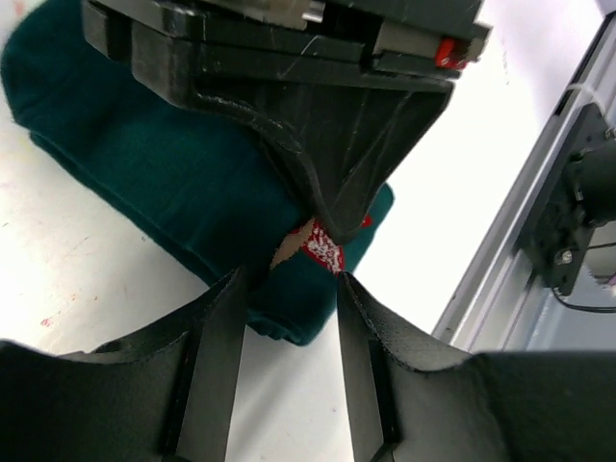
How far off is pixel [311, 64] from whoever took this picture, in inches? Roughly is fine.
3 inches
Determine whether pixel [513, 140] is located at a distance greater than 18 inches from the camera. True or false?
false
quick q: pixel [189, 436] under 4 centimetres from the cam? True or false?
false
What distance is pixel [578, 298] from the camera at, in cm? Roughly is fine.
32 centimetres
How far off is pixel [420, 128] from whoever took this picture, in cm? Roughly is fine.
14 centimetres
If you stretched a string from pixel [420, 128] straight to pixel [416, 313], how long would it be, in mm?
125 millimetres
